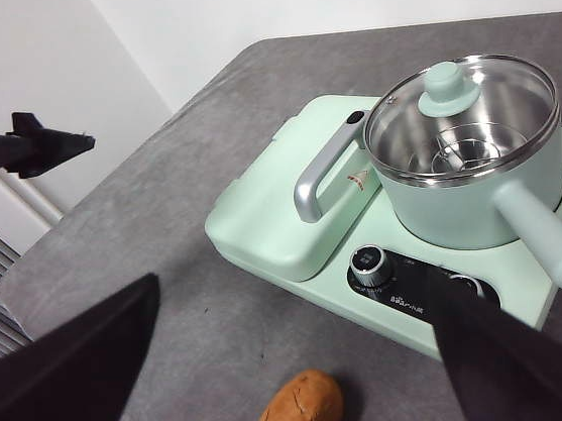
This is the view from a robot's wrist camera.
Query: If you cropped inward from the right edge of this photo, which would be cut off first, the potato or the lid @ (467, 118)?
Result: the lid
Query: Would denying that the lid is to the left of the potato be a mistake?
Result: no
Query: In the camera image, if the gripper moves a little to the left, is it moving away from or toward the knob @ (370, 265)?
Result: away from
Query: Treated as a south-up map, would the knob lie to the south of the lid?
Result: no
Query: If this photo were mirrored left to right, would the knob end up on the left half?
Result: yes
